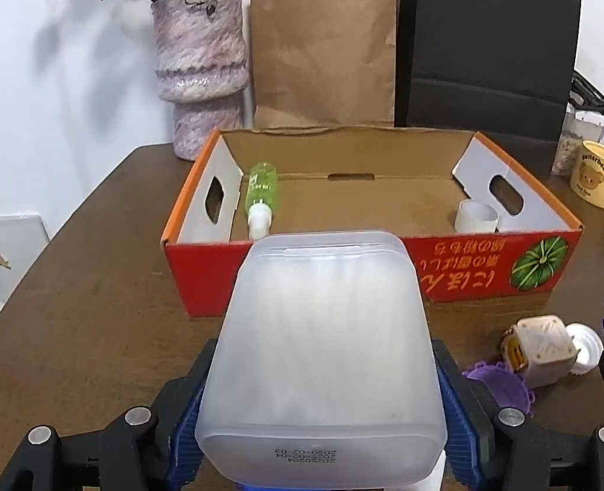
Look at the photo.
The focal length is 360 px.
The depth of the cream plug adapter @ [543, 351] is 19 cm.
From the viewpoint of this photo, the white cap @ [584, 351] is 20 cm away.
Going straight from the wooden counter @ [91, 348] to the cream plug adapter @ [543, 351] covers 32 cm.
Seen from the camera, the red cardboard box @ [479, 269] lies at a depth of 25 cm.
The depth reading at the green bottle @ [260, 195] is 35 cm.
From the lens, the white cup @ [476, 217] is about 34 cm away.
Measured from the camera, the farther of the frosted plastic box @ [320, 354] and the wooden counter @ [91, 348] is the wooden counter.
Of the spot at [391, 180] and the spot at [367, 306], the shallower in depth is the spot at [367, 306].
